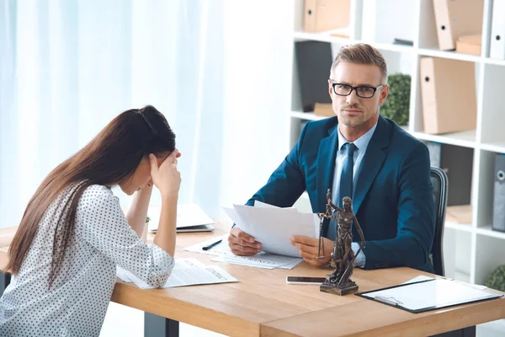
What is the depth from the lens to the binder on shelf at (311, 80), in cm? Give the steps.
Opposite edges: (311, 40), (311, 111)
Actual size across the line of sight ≈ 34.2 cm
Size in pixels = 111 - 40 = 71 px
Focal length ≈ 1370 px
Distance = focal length × actual size / size in pixels = 1370 × 34.2 / 71 = 659.9 cm
